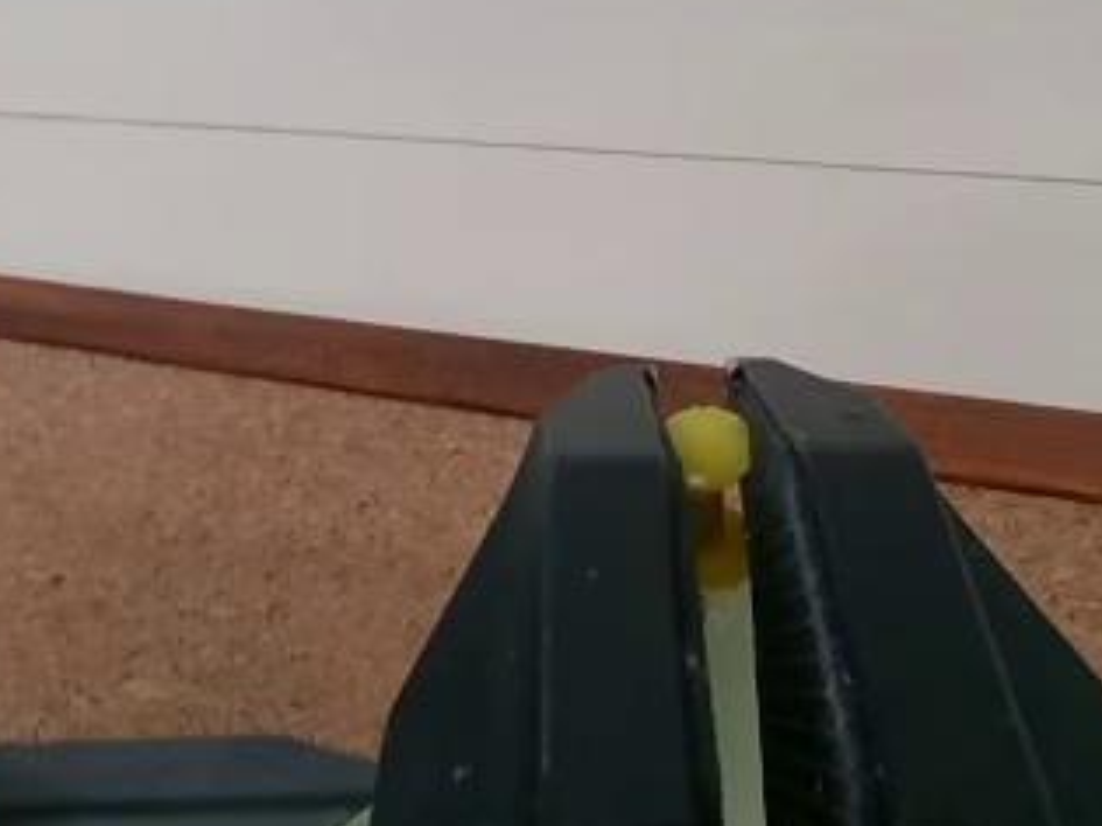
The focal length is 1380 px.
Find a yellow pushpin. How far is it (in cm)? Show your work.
Pixel: (715, 442)
Opposite edges: (701, 406), (739, 587)
Apparent span = √((739 − 701)² + (587 − 406)²) = 185 px
Physical span ≈ 1.2 cm
Depth = focal length × physical span ÷ apparent span = 1380 × 1.2 ÷ 185 = 9.0 cm
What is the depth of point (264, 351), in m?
0.279
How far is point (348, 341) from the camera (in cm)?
27.6
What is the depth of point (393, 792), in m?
0.063
